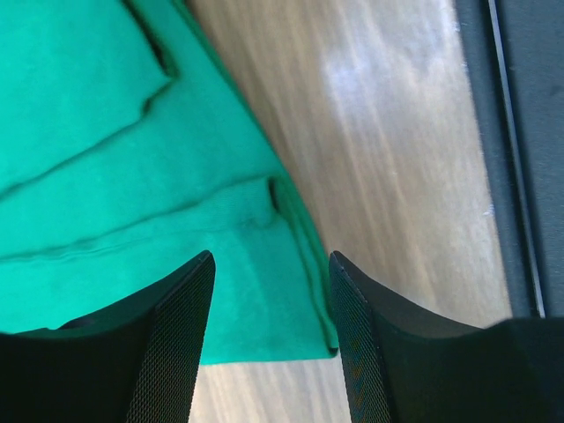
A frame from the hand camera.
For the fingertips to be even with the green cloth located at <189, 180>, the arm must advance 5.2 cm.
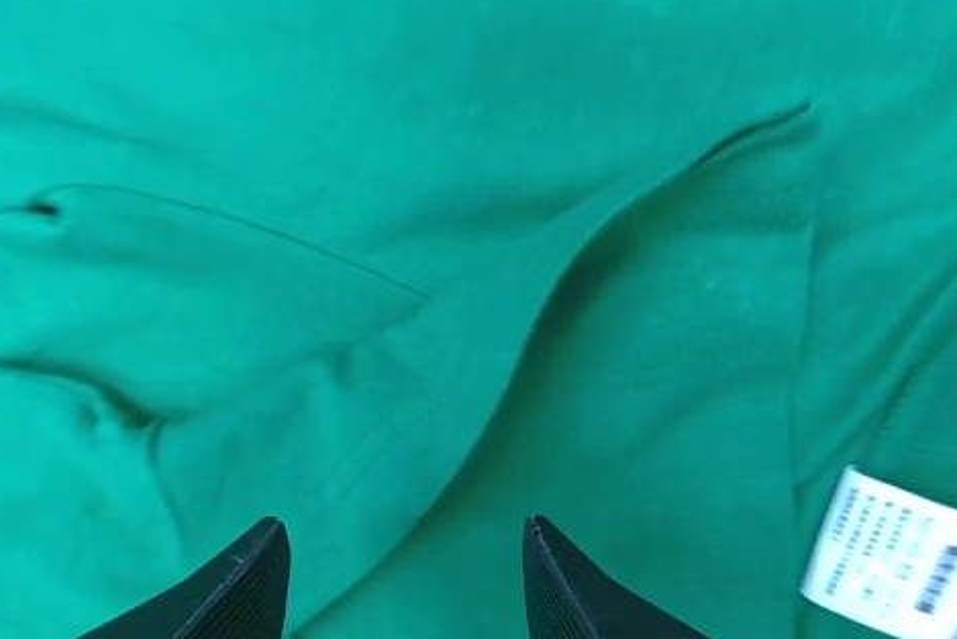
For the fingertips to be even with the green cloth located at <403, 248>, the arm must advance 6.8 cm.
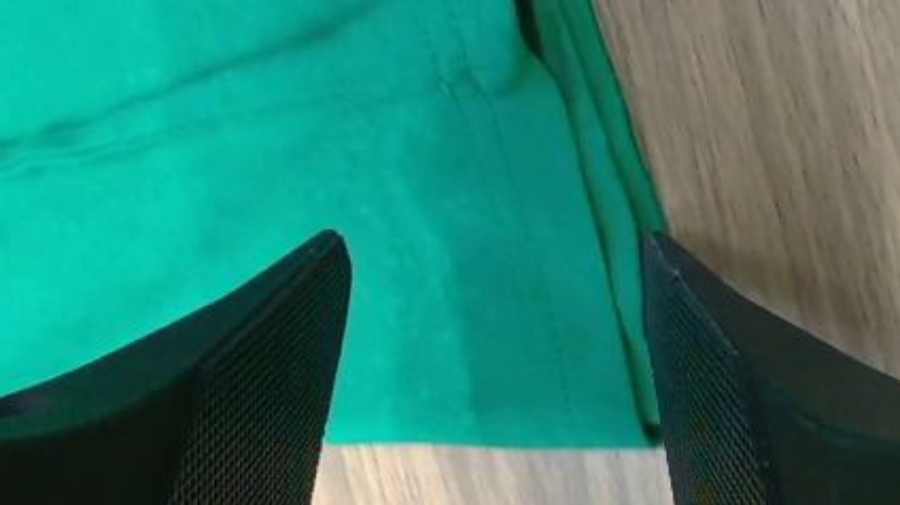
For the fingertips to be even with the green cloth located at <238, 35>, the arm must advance 5.8 cm.
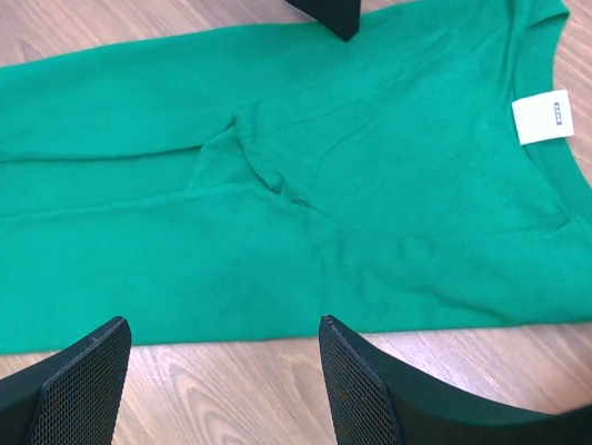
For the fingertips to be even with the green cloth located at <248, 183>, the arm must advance 17.7 cm.
